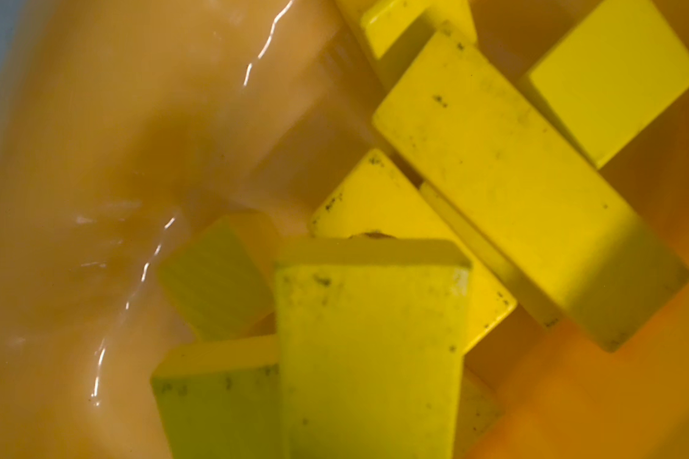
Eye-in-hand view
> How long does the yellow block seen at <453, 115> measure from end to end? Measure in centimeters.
9.1 cm
